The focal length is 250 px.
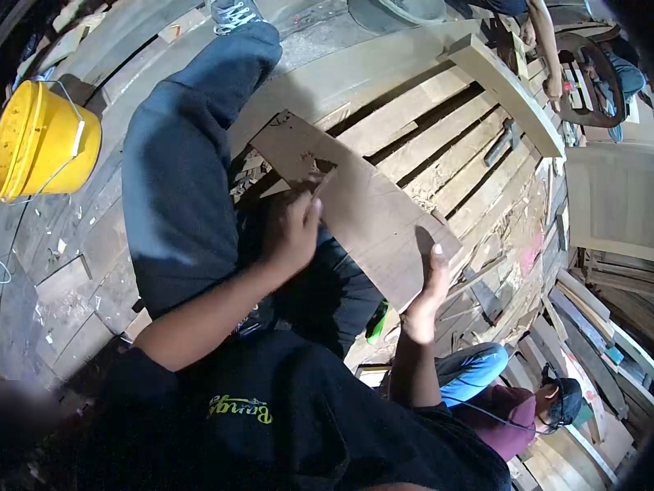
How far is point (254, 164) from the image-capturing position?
61.2cm

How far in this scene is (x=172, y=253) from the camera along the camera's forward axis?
27.1 centimetres

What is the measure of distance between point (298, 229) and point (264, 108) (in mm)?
373

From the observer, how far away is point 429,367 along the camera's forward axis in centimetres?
32.1

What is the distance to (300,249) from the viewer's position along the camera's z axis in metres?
0.34

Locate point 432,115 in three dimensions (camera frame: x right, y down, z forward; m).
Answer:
(0.344, -0.412, 0.676)

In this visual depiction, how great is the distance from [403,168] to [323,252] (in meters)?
0.32

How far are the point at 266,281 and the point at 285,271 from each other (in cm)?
2.8

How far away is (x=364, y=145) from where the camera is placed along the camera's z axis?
565mm

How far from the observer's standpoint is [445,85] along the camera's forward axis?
0.59 metres

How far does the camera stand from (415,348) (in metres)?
0.33

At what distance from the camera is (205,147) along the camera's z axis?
27.4cm

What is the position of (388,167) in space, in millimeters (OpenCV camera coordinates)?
(152, -189, 584)

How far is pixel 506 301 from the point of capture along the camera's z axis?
3.426 ft

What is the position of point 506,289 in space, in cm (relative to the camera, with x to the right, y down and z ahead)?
(91.8, 21.1, 102.2)
